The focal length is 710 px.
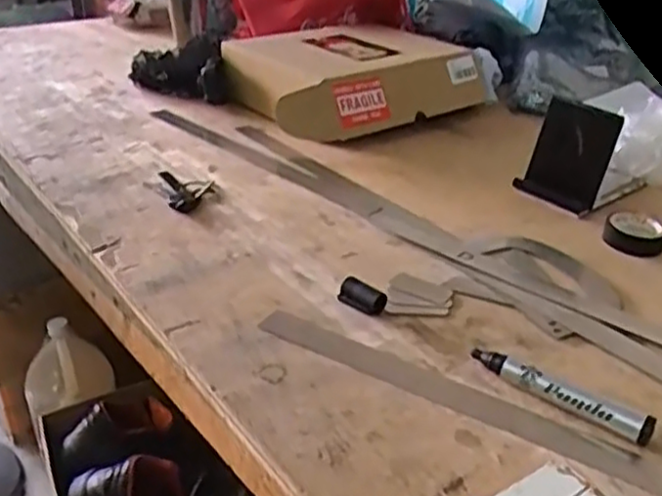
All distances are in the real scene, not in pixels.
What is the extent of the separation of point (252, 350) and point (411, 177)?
0.30 metres

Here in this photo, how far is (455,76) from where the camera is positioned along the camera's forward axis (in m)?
0.85

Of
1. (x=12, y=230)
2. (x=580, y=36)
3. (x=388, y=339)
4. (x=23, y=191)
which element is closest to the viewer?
(x=388, y=339)

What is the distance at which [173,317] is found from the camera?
0.51 meters

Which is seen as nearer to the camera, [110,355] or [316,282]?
[316,282]

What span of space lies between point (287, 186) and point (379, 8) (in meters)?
0.43

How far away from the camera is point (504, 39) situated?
104.9 cm

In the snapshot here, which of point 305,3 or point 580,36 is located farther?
point 580,36

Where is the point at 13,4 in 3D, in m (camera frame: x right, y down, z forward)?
(-0.841, -0.645, 1.878)

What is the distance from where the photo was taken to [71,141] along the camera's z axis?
0.79m

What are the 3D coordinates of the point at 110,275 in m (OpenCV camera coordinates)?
(-0.177, 0.022, 0.569)

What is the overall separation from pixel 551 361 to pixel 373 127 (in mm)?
389

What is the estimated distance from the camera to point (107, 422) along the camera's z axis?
112.9 centimetres

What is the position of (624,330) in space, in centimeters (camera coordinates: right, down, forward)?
(21.5, 6.1, 52.0)

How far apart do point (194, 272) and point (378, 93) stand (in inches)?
13.51

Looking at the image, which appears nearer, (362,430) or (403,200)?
(362,430)

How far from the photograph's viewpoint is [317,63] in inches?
33.12

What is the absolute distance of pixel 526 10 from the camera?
1.06 metres

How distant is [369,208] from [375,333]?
17.5cm

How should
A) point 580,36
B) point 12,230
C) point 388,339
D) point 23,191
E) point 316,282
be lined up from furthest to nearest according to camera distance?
point 12,230 > point 580,36 > point 23,191 > point 316,282 > point 388,339

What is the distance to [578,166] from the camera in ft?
2.24

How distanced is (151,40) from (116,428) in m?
0.60

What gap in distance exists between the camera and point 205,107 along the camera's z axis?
2.815ft
